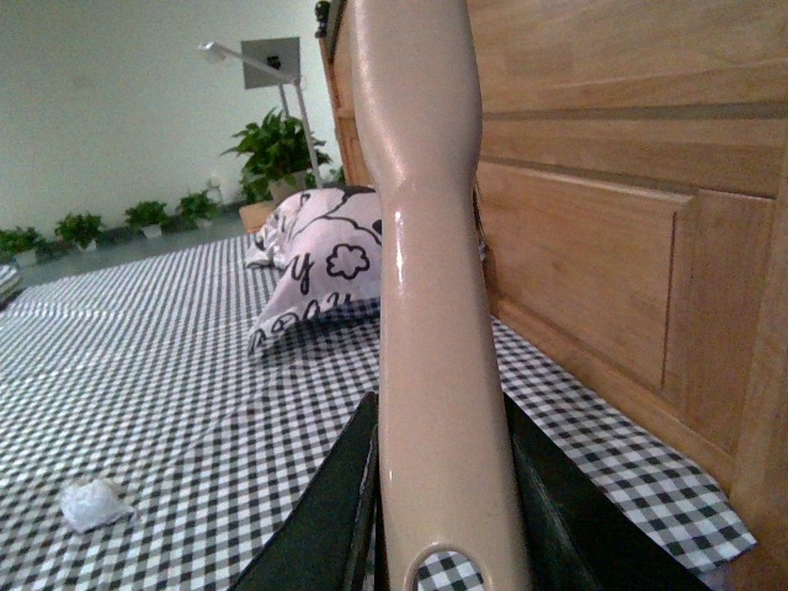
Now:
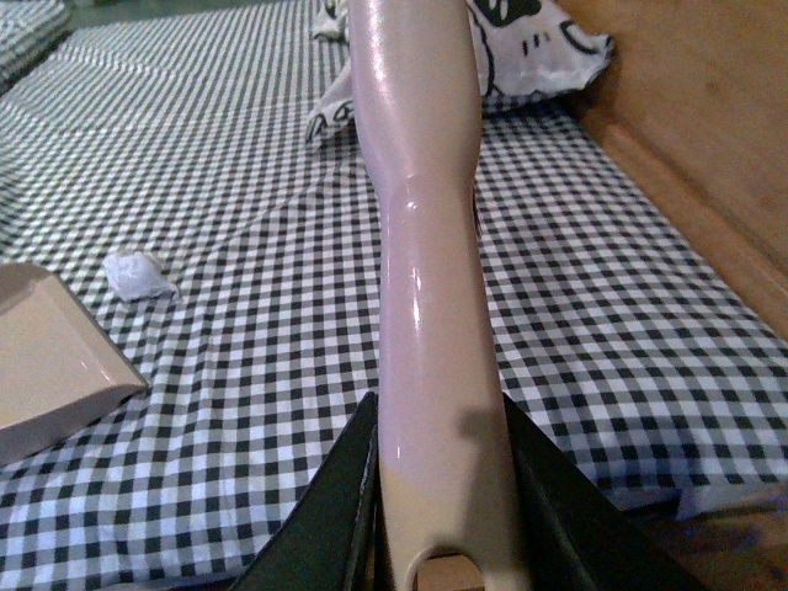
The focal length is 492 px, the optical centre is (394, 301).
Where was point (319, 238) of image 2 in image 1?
[269, 436]
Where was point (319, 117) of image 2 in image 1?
[258, 332]
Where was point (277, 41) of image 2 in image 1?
[215, 273]
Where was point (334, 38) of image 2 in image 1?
[265, 265]
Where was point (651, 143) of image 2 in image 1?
[532, 310]
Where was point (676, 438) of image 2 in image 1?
hidden
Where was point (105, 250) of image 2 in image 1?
[57, 486]
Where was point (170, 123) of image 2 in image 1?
[120, 357]
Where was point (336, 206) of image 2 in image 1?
[282, 405]
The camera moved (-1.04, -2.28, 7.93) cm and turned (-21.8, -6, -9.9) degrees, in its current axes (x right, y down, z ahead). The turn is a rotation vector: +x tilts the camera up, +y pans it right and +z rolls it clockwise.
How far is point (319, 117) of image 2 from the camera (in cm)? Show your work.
In image 1: (258, 332)
Lens distortion: small
With the camera's turn undone = (258, 332) rotated by (21.8, 6, 9.9) degrees = (320, 121)
Shift in y = 121 - 117 = 4 px, too small to triangulate
Depth ≈ 66.6 cm
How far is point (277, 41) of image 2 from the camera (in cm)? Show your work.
In image 1: (215, 273)
Lens distortion: small
With the camera's turn undone = (215, 273) rotated by (21.8, 6, 9.9) degrees = (280, 46)
Shift in y = 46 - 41 = 5 px, too small to triangulate
Depth ≈ 109.5 cm
